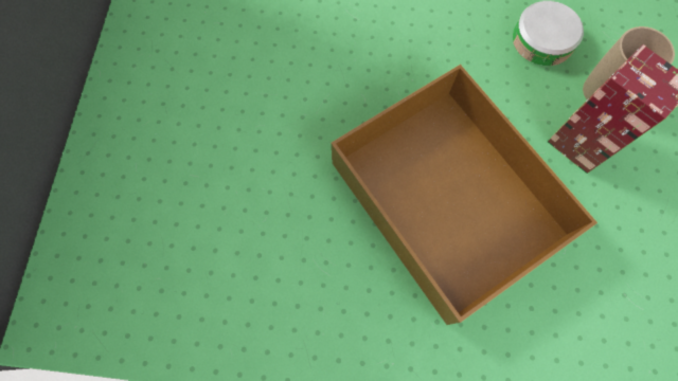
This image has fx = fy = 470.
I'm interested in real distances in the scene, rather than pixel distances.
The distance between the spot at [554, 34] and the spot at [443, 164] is 231 millimetres.
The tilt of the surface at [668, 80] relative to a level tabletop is 0°.
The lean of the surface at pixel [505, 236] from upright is 90°.
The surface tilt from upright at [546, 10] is 90°.
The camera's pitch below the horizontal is 72°.
